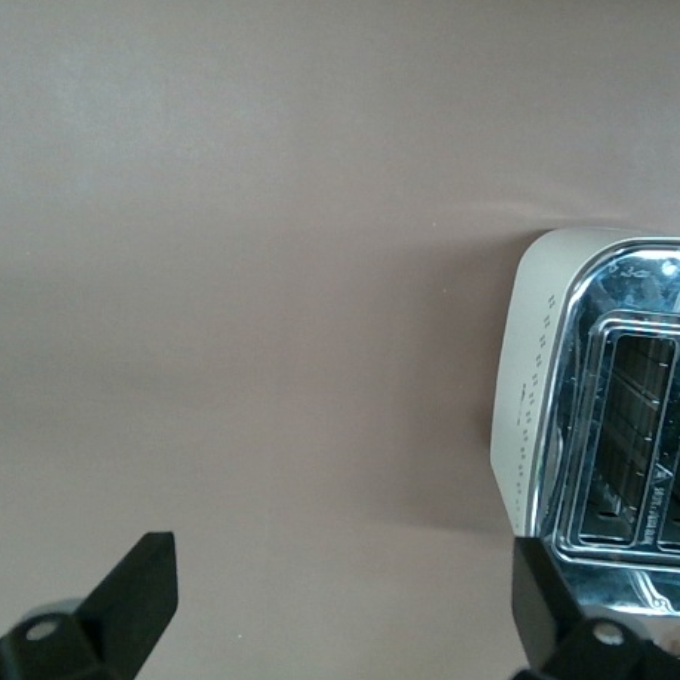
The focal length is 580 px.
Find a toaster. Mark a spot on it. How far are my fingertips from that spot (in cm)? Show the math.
Where the fingertips would meet: at (349, 548), depth ≈ 16.4 cm
Toaster: at (658, 351), depth ≈ 35.5 cm
Ahead = object depth − fingertip depth = 35.5 − 16.4 = 19.1 cm
Right of the fingertips ≈ 17.9 cm
Down from the fingertips ≈ -5.2 cm
Distance = √(ahead² + right² + down²) = √(19.1² + 17.9² + (-5.2)²) = 26.7 cm
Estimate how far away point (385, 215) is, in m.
0.498
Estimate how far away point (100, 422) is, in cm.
54.9
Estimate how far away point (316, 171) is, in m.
0.490
